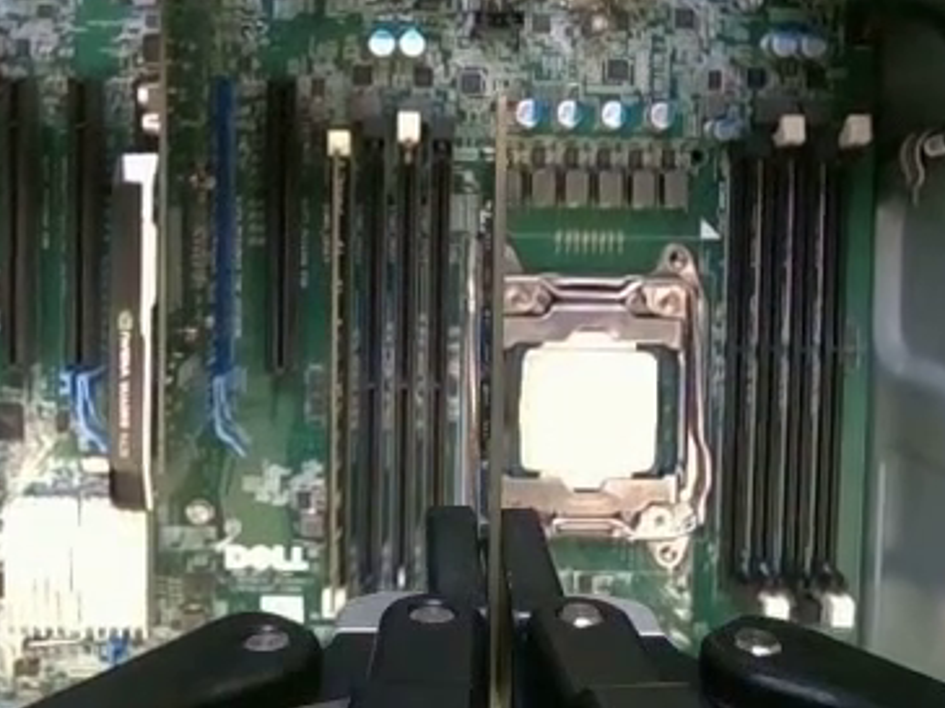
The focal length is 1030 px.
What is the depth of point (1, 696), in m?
0.323
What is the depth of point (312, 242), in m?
0.321
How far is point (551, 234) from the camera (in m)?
0.321
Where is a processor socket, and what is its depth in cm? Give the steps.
Position in the image: (606, 351)
Endpoints: (606, 278), (606, 535)
Apparent size = 535 - 278 = 257 px
True size ≈ 8.1 cm
Distance = focal length * true size / apparent size = 1030 * 8.1 / 257 = 32.5 cm
